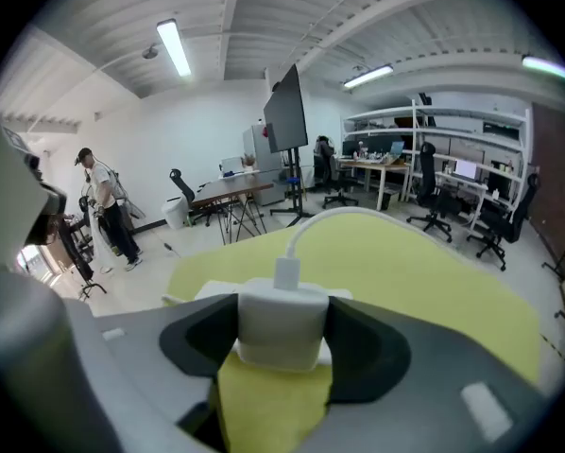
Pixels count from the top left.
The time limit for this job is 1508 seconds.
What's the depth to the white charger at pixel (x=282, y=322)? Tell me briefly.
Depth: 0.07 metres.

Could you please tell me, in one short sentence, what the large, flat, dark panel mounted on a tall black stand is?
It is a large display screen.

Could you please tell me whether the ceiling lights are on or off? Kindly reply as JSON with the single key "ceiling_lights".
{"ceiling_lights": "on"}

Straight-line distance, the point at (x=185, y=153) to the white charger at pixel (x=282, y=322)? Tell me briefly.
I'd say 3.25 metres.

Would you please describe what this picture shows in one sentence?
A gripper with dark fingertips holds a white block with a cable attached above a yellow-green tabletop, in a white-walled workspace with desks, office chairs, shelves and a person standing on the left.

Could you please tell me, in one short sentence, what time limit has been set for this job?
The time limit is 1508 seconds.

